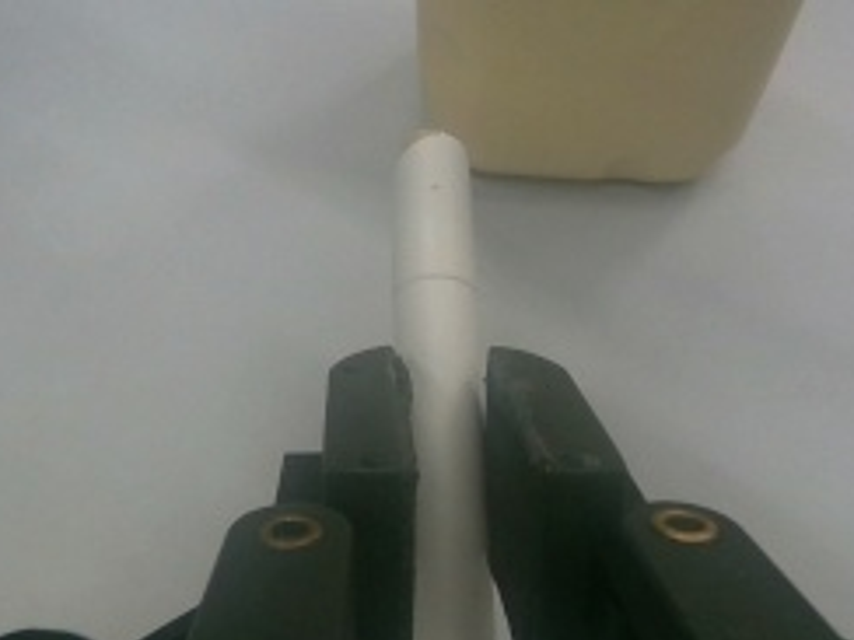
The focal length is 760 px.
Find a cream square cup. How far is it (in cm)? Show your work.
Position in the image: (607, 82)
Edge pixels: (425, 92), (761, 92)
Size in the image = 761 − 425 = 336 px
Real size ≈ 7.8 cm
Distance from the camera = focal length × real size ÷ size in the image = 760 × 7.8 ÷ 336 = 17.6 cm
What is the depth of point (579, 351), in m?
0.175
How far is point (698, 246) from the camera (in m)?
0.190
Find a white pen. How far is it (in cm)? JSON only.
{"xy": [432, 246], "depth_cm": 10.2}
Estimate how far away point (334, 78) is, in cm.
22.9
